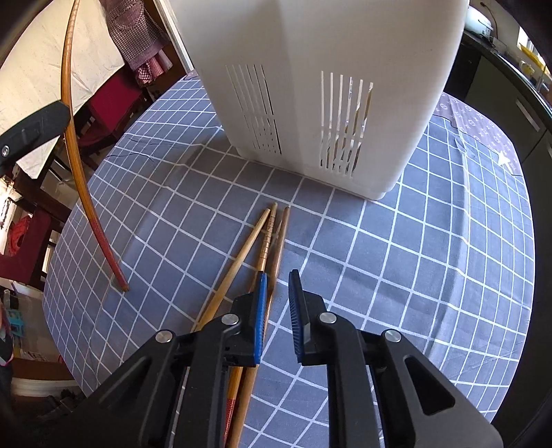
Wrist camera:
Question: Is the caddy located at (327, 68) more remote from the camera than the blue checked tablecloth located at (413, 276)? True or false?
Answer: False.

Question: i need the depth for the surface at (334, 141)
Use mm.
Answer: Approximately 112 mm.

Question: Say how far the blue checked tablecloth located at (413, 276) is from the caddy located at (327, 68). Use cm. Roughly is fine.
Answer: Approximately 14 cm.

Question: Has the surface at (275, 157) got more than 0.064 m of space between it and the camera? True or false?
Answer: True.

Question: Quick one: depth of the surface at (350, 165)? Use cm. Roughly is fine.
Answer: Approximately 13 cm.

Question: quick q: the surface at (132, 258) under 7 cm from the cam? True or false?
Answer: False.

